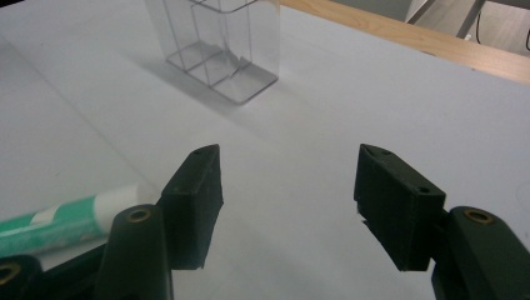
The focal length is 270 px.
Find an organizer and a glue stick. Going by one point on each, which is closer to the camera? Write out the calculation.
Organizer: at (218, 34), depth ~ 20.7 cm
Glue stick: at (74, 221), depth ~ 15.7 cm
Comparison: 15.7 < 20.7
Closer to the camera: glue stick
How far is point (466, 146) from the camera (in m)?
0.21
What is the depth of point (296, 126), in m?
0.23
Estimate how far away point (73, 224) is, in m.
0.16
